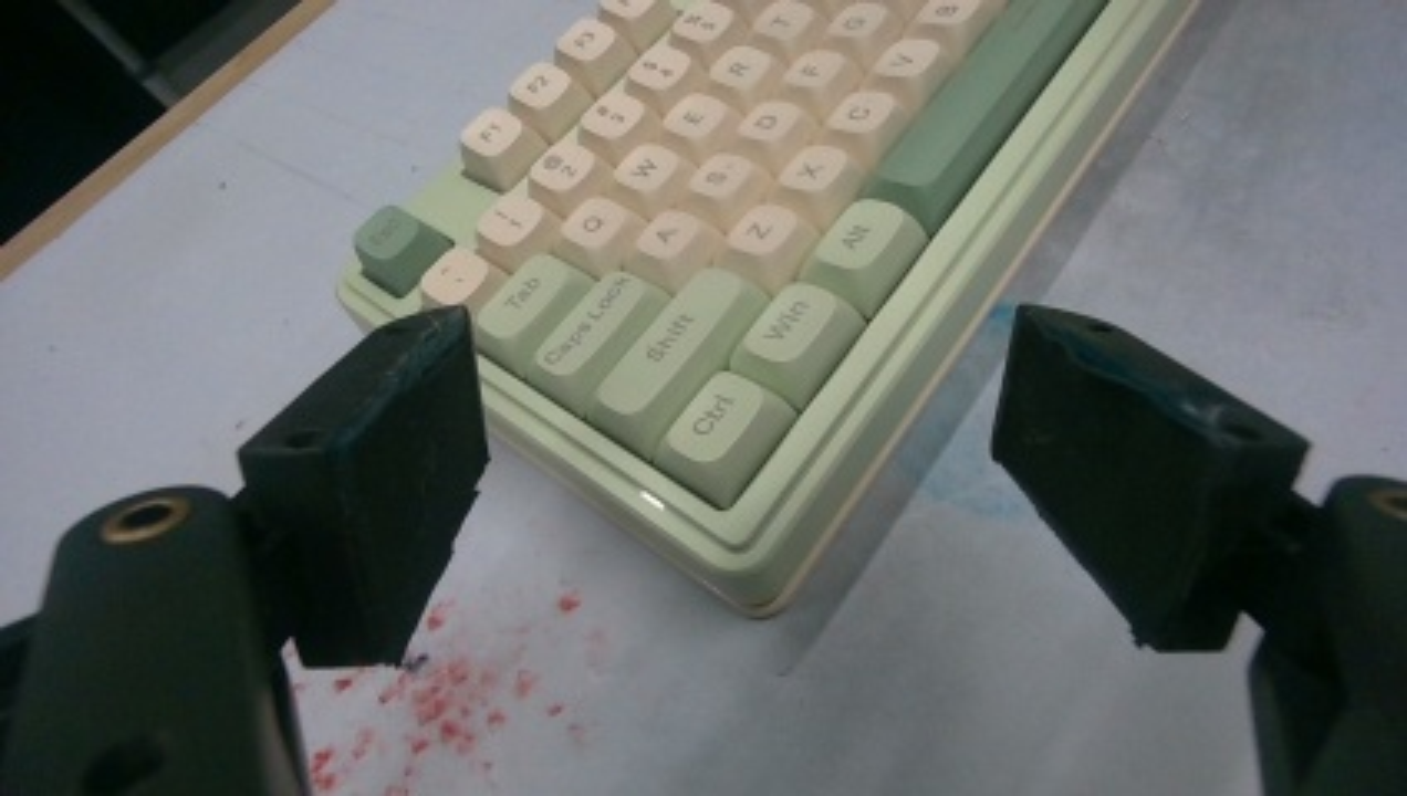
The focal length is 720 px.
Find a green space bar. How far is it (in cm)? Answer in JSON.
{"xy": [934, 160], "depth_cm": 14.7}
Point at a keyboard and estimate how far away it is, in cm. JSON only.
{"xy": [731, 220], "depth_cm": 15.7}
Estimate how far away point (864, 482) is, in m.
0.141
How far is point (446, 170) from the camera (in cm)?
19.8
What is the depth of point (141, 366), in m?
0.249
